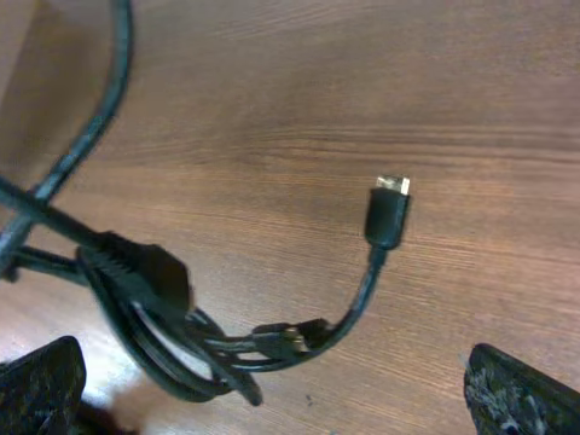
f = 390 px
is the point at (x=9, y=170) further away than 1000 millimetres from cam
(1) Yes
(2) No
2
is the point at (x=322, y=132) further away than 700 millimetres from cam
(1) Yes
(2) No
2
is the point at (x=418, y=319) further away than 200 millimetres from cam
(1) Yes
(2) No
1
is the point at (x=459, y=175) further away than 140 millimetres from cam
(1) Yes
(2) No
1
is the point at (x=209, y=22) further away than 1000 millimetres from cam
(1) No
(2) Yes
1
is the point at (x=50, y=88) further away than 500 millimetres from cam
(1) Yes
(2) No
1
